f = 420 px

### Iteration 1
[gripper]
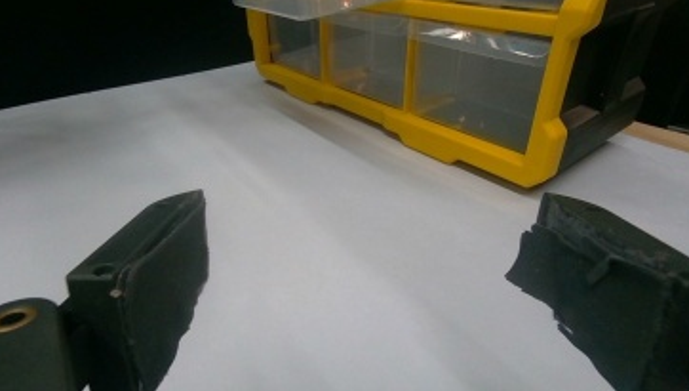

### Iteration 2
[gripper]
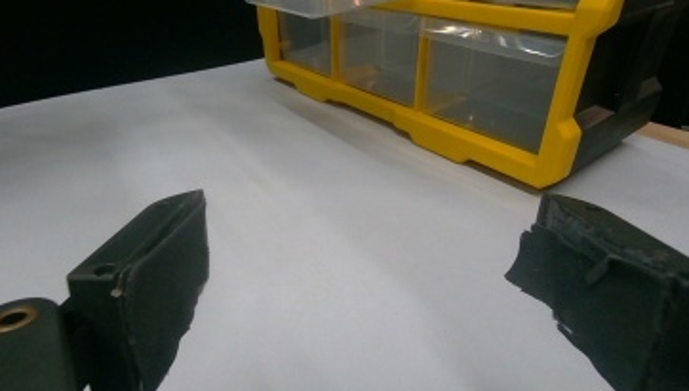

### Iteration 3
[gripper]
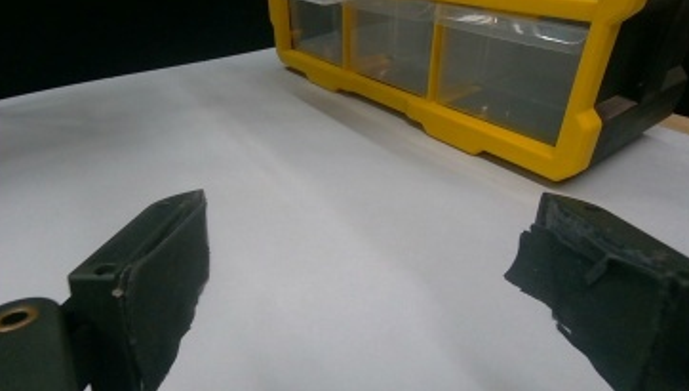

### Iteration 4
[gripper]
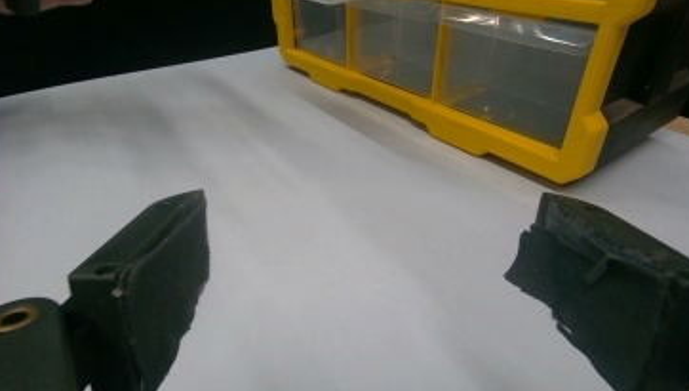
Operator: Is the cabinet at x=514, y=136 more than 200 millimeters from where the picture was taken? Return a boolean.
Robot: true
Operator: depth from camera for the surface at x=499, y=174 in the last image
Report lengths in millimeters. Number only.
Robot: 311
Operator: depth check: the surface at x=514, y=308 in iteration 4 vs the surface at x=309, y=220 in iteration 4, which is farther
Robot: surface at x=309, y=220 in iteration 4
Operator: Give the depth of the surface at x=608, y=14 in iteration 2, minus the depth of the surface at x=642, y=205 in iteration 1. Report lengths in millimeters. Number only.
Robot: -62
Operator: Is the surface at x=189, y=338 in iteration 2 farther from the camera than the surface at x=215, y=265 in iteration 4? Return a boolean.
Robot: false
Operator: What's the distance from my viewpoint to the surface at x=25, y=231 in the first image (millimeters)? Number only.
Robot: 278
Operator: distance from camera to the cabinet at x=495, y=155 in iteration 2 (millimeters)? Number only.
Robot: 310
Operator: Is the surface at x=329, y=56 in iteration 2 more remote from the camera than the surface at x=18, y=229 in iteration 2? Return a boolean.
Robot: true
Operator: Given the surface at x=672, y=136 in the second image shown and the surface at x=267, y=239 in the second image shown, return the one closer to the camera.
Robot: surface at x=267, y=239 in the second image shown
